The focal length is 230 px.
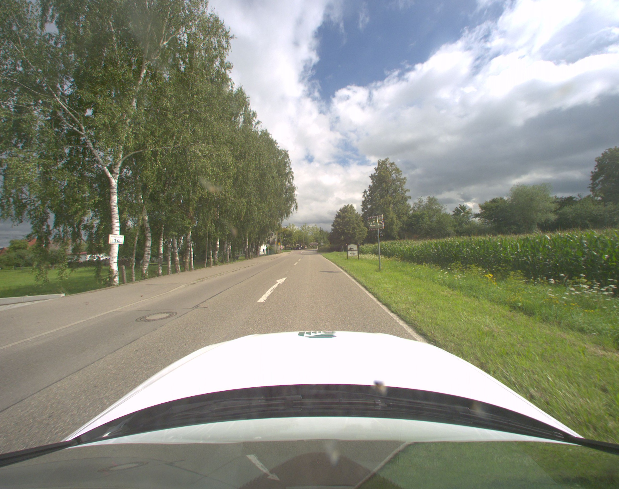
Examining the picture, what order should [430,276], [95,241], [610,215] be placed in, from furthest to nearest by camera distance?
1. [610,215]
2. [95,241]
3. [430,276]

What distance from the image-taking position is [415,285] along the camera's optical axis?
8083mm

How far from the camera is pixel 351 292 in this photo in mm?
7287

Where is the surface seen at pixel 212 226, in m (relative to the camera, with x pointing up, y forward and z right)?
(1.08, 15.55, -6.82)

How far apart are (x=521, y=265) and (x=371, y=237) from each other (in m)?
52.4

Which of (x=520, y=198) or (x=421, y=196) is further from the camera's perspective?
(x=421, y=196)

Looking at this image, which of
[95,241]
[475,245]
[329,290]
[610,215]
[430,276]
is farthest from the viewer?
[610,215]

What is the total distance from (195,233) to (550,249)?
60.0 feet

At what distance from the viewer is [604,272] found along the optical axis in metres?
6.92

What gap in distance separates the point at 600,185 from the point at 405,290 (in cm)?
7963

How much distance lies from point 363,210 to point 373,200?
14.0 feet

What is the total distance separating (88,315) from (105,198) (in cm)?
660

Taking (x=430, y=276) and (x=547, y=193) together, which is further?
(x=547, y=193)

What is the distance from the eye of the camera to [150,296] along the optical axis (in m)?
7.32

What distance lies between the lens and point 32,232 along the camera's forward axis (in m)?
8.93

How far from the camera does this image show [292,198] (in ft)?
111

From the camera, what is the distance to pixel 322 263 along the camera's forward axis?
1969 centimetres

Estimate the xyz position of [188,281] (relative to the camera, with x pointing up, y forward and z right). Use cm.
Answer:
(-163, 995, -541)

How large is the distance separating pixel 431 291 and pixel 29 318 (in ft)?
32.8

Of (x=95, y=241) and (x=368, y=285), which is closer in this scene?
(x=368, y=285)

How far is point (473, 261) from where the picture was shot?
40.5 ft

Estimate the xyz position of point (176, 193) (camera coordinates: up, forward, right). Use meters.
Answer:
(2.56, 12.04, -7.15)

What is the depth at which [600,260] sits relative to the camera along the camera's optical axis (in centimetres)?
705
